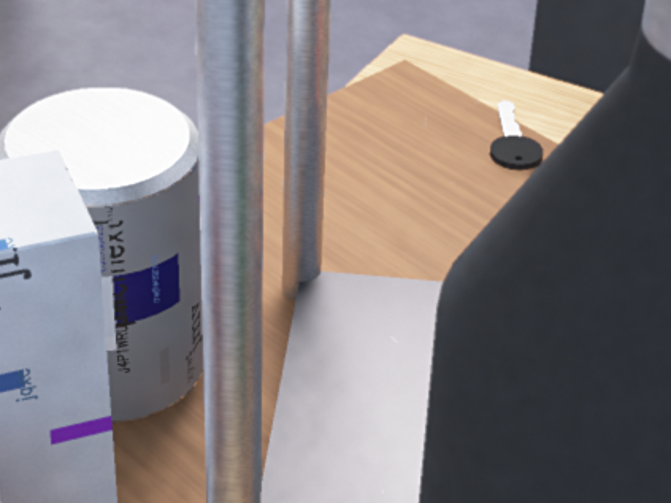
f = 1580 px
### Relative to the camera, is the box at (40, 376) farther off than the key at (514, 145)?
no

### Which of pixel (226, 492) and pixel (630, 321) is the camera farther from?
pixel (226, 492)

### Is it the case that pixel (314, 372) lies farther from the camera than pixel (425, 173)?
no

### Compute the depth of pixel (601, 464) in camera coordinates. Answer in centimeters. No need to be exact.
approx. 26 centimeters

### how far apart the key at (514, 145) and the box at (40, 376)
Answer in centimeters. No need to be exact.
approx. 37 centimeters

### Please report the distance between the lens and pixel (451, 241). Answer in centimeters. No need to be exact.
approx. 70 centimeters

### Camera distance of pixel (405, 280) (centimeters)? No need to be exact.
approx. 66 centimeters

